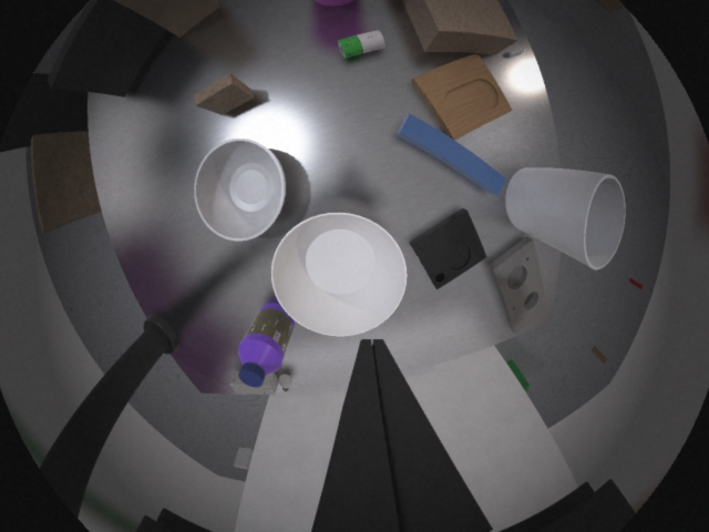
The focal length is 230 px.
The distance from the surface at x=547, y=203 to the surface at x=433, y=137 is 15.0 cm.
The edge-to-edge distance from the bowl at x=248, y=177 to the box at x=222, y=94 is 5.5 cm.
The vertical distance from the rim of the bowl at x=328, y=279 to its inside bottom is 5.4 cm.
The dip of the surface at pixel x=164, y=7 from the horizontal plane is 90°.
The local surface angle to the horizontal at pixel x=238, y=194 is 3°.
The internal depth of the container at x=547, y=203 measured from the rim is 14.3 cm.
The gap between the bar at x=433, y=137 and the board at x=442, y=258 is 3.9 cm.
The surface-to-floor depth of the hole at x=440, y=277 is 1.1 cm.
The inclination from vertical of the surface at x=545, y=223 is 1°.
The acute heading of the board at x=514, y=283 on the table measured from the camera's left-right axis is 54°.
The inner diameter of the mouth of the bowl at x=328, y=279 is 14.5 cm.
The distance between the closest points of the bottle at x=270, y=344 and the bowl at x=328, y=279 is 3.6 cm.
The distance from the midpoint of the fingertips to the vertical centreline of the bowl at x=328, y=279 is 3.1 cm.
